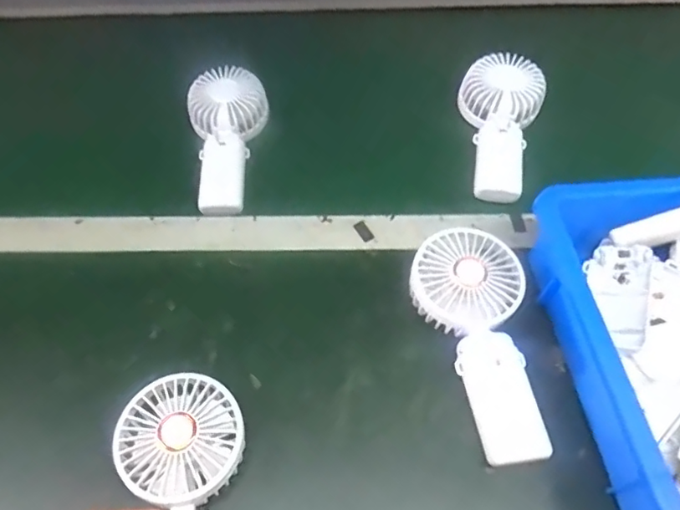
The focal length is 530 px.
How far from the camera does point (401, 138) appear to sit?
795 mm

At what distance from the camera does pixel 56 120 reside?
2.008ft

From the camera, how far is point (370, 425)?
409 millimetres

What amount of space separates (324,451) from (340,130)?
51.8 centimetres

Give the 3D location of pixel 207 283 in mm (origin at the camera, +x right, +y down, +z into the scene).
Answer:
(-116, 25, 453)

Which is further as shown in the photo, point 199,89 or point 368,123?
point 368,123

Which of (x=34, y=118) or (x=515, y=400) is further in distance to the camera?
(x=34, y=118)

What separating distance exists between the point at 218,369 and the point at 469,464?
20.4cm

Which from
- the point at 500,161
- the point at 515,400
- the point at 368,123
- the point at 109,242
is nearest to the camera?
the point at 515,400

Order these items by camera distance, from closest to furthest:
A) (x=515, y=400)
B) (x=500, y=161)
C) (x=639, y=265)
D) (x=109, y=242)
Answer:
1. (x=515, y=400)
2. (x=639, y=265)
3. (x=109, y=242)
4. (x=500, y=161)

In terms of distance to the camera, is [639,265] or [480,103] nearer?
[639,265]

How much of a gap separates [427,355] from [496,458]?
89 mm

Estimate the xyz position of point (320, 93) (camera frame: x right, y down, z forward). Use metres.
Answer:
(-0.029, -0.235, 0.767)

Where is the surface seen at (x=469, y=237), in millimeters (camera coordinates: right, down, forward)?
(108, -15, 453)

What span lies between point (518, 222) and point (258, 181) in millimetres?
413

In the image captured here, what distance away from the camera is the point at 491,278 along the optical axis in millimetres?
429

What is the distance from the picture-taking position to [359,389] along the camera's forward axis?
0.421m

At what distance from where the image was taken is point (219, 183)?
1.727 feet

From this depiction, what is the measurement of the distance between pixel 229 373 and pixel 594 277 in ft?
1.018

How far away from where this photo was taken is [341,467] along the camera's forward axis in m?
0.391

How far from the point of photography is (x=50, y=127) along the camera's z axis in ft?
2.026

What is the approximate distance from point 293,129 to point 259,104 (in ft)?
0.628

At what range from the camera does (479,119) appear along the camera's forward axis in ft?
1.935
